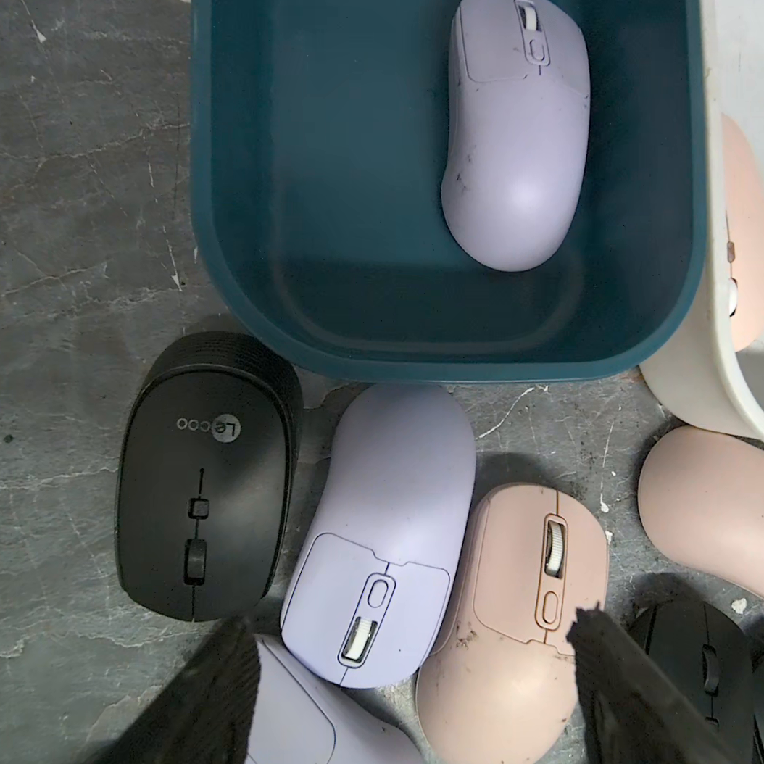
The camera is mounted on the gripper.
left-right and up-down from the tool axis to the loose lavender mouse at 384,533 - 0.5 inches to the left; 1.4 inches down
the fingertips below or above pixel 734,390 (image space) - below
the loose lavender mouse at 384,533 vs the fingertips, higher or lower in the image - higher
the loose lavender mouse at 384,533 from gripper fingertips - 3.0 inches
